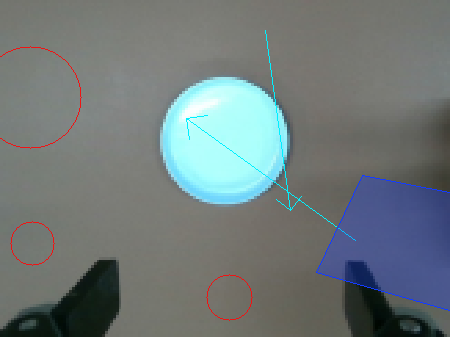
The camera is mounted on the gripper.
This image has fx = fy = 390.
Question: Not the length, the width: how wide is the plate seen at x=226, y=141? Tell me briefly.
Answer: Somewhere near 187 millimetres.

